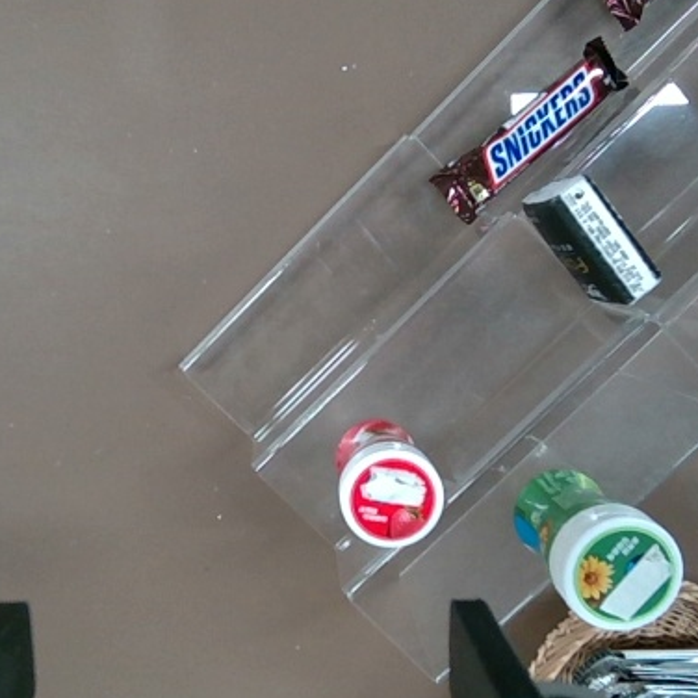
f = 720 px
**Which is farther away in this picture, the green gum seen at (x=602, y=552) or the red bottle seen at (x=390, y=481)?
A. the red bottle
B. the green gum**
A

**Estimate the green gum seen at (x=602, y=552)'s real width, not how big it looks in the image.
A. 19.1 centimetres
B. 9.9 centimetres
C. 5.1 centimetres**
C

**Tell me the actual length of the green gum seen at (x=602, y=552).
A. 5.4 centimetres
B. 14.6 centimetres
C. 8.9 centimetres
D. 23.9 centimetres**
C

